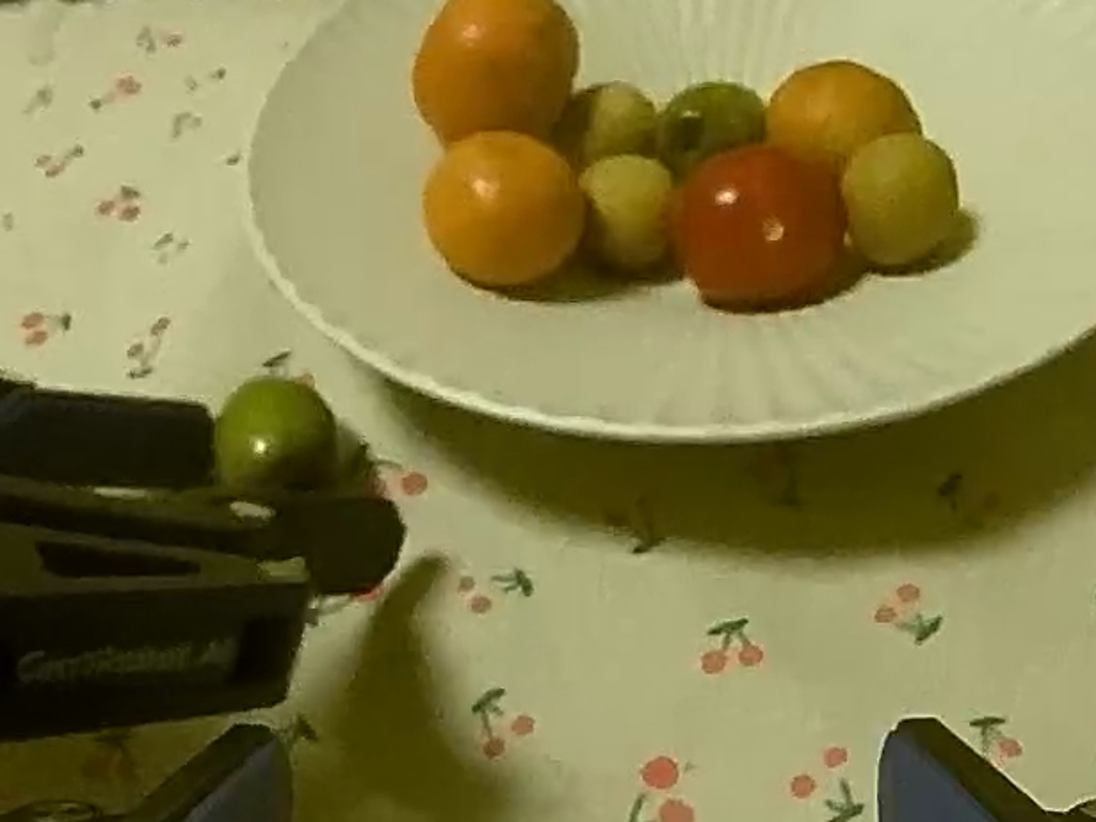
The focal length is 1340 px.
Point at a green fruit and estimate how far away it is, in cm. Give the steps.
Position in the image: (271, 433)
Endpoints: (212, 441), (339, 428)
Span in the image = √((339 - 212)² + (441 - 428)²) = 128 px
Real span ≈ 2.5 cm
Distance = focal length × real span / span in the image = 1340 × 2.5 / 128 = 26.2 cm
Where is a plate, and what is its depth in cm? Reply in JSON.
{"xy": [1050, 56], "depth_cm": 29.9}
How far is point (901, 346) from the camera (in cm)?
24.6
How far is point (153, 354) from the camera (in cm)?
29.9
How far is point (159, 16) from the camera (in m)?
0.415
